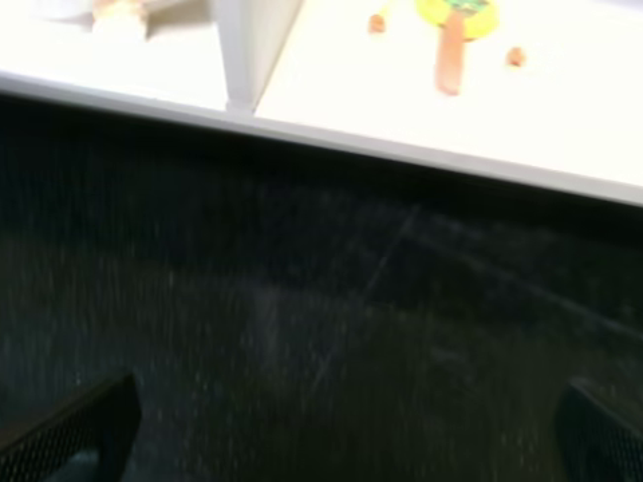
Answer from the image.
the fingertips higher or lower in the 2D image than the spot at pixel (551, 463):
higher
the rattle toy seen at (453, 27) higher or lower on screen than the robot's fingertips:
higher
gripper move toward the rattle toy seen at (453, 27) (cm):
right 5.1, then up 6.6, then forward 18.1
